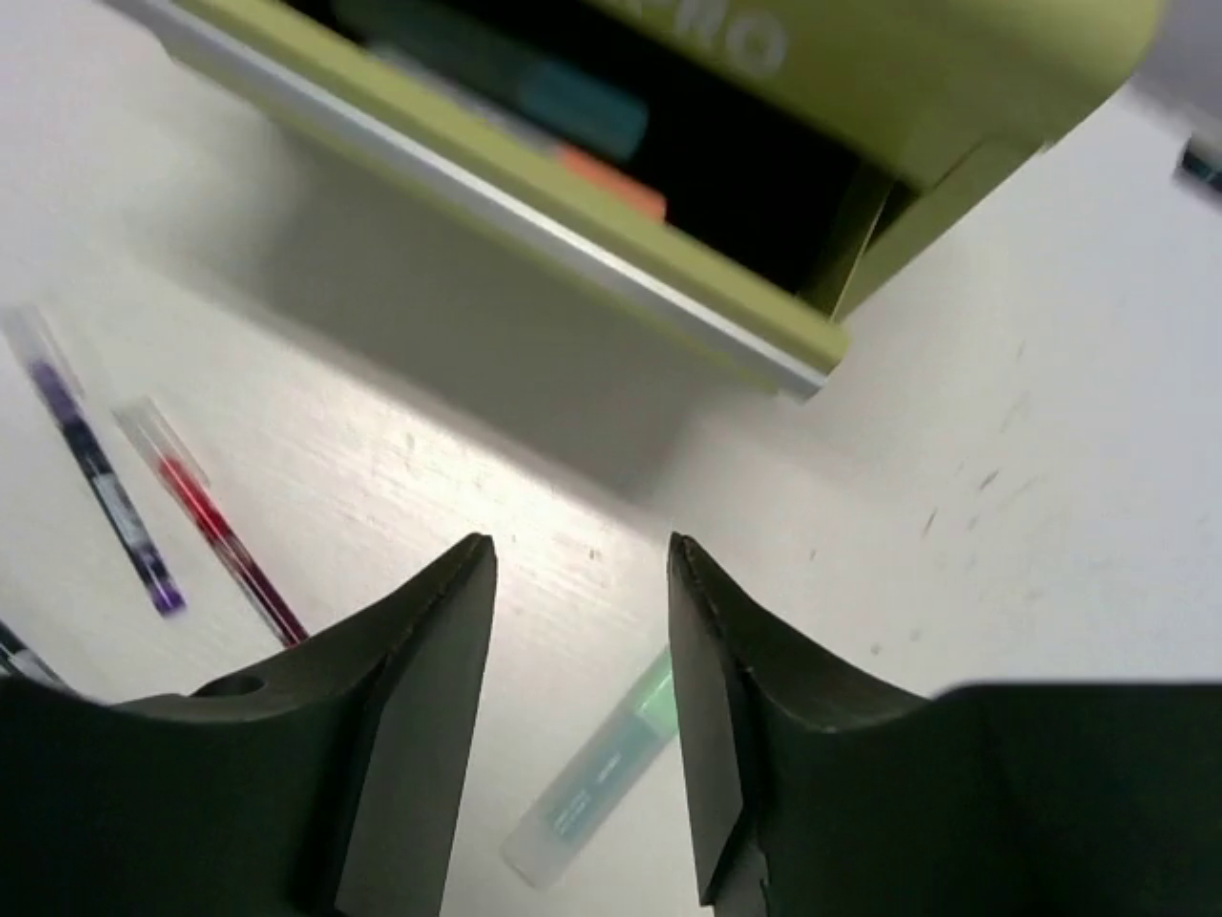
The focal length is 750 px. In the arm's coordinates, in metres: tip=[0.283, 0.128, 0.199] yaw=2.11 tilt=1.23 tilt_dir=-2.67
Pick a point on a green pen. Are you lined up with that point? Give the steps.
Green pen: pixel (600, 774)
Where the gripper would land if lowered vertically: (511, 644)
Gap right in the picture ≈ 0.039 m
Gap up in the picture ≈ -0.051 m
Picture right, in the arm's axes = (cos(yaw), sin(yaw)) = (cos(2.11), sin(2.11)) = (-0.513, 0.858)
Picture up, in the arm's axes = (-sin(yaw), cos(yaw)) = (-0.858, -0.513)
Move = gap right * picture right + gap up * picture up = 0.039 * (-0.513, 0.858) + (-0.051) * (-0.858, -0.513) = (0.024, 0.060) m
Goal = tip + move = (0.283, 0.128) + (0.024, 0.060) = (0.307, 0.188) m
Length of the move = sqrt(0.024^2 + 0.060^2) = 0.065 m
Lined up (within 0.02 m)? 0.065 >= 0.02, so no
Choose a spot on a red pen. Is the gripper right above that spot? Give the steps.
Red pen: pixel (142, 421)
Where the gripper would land if lowered vertically: (511, 644)
Gap right in the picture ≈ -0.157 m
Gap up in the picture ≈ 0.083 m
Picture right, in the arm's axes = (cos(yaw), sin(yaw)) = (cos(2.11), sin(2.11)) = (-0.513, 0.858)
Picture up, in the arm's axes = (-sin(yaw), cos(yaw)) = (-0.858, -0.513)
Move = gap right * picture right + gap up * picture up = -0.157 * (-0.513, 0.858) + 0.083 * (-0.858, -0.513) = (0.009, -0.177) m
Goal = tip + move = (0.283, 0.128) + (0.009, -0.177) = (0.292, -0.049) m
Length of the move = sqrt(0.009^2 + (-0.177)^2) = 0.177 m
Lined up (within 0.02 m)? 0.177 >= 0.02, so no
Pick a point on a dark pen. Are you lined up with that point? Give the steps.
Dark pen: pixel (27, 335)
Where the gripper would land if lowered vertically: (511, 644)
Gap right in the picture ≈ -0.206 m
Gap up in the picture ≈ 0.115 m
Picture right, in the arm's axes = (cos(yaw), sin(yaw)) = (cos(2.11), sin(2.11)) = (-0.513, 0.858)
Picture up, in the arm's axes = (-sin(yaw), cos(yaw)) = (-0.858, -0.513)
Move = gap right * picture right + gap up * picture up = -0.206 * (-0.513, 0.858) + 0.115 * (-0.858, -0.513) = (0.007, -0.236) m
Goal = tip + move = (0.283, 0.128) + (0.007, -0.236) = (0.290, -0.108) m
Length of the move = sqrt(0.007^2 + (-0.236)^2) = 0.236 m
Lined up (within 0.02 m)? 0.236 >= 0.02, so no
